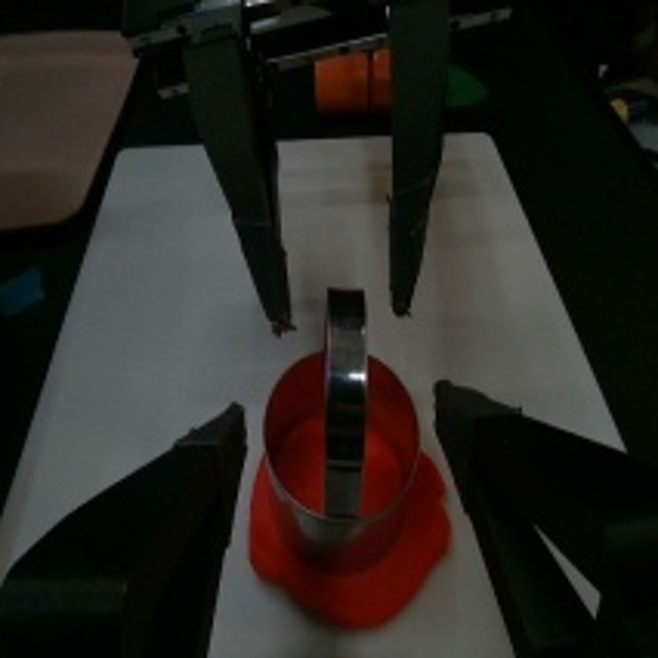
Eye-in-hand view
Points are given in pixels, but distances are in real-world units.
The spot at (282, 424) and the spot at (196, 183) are eighteen centimetres apart.
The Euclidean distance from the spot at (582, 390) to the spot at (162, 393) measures twenty centimetres.
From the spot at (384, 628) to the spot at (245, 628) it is five centimetres.
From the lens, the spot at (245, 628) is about seventeen centimetres away.
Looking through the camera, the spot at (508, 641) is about seventeen centimetres away.
